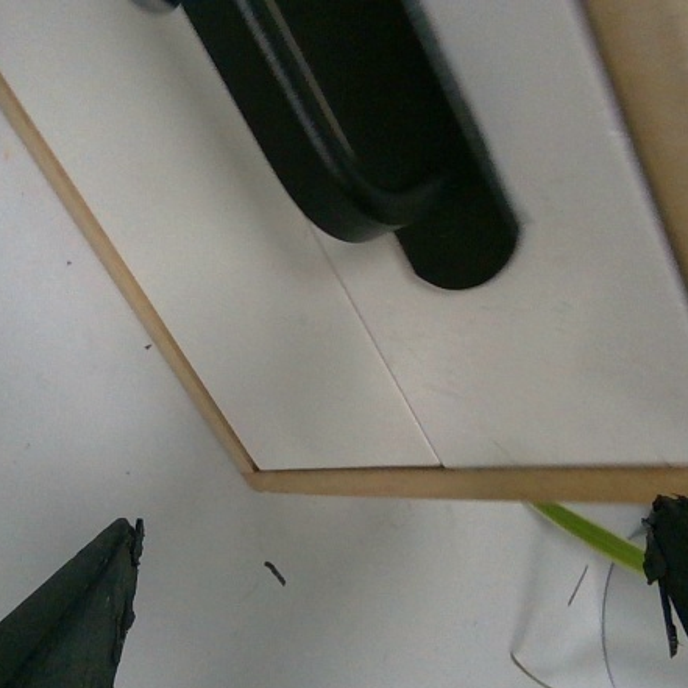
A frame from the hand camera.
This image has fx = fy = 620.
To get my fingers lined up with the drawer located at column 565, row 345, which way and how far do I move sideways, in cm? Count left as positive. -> -4.6
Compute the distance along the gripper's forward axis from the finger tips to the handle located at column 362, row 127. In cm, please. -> 4.2
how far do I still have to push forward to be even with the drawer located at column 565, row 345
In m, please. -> 0.045
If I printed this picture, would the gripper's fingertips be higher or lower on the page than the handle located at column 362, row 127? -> lower
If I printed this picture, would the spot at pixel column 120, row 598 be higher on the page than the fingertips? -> no
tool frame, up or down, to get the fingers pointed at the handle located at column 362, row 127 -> up
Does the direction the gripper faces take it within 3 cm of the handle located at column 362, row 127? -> no
